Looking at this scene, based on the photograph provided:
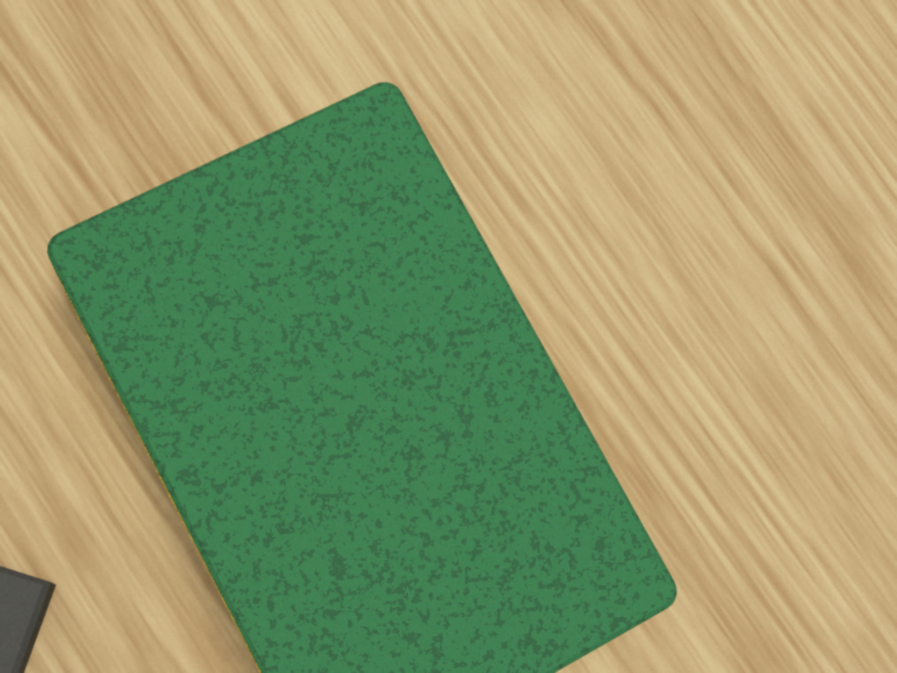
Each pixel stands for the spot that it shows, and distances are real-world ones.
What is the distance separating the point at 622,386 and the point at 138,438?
0.103 metres

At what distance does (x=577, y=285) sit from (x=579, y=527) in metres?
0.070

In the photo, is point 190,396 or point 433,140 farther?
point 433,140

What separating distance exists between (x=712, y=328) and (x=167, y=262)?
0.123 metres

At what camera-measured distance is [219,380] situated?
0.291 metres

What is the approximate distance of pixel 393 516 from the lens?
29.0 cm

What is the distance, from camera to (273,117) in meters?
0.346

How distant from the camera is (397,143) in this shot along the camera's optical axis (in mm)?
305

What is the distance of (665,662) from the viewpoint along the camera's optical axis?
330 millimetres

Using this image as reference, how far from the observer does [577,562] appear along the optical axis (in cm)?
29.2

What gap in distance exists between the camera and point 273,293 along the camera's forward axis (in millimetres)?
296

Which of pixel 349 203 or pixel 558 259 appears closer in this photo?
pixel 349 203

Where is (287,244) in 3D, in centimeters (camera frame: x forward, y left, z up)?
(29.9, 3.0, 1.7)

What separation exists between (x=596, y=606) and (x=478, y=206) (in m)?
0.099

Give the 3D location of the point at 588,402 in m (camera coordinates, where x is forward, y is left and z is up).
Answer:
(0.341, -0.030, -0.014)

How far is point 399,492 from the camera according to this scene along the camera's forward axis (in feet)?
0.954

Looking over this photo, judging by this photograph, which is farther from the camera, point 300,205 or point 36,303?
point 36,303
